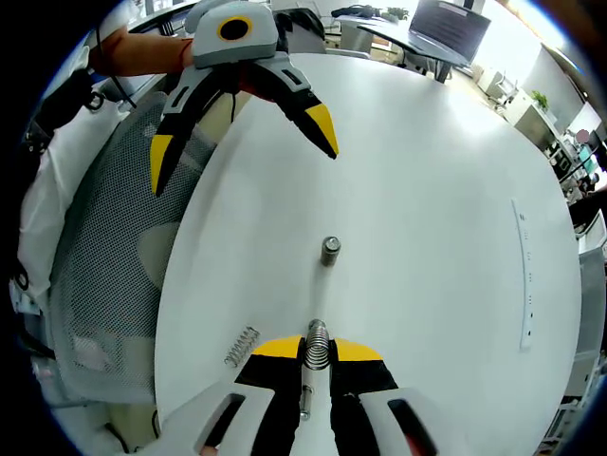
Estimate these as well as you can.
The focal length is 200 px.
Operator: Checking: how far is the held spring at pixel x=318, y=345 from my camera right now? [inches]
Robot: around 4.2 inches
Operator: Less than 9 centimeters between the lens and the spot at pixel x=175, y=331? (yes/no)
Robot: no
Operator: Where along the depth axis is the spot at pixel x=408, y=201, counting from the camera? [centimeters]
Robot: around 24.4 centimeters
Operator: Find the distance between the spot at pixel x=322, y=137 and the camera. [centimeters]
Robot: around 14.9 centimeters
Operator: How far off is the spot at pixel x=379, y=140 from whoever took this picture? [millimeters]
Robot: around 280 millimeters
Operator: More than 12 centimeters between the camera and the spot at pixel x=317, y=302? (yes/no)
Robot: yes
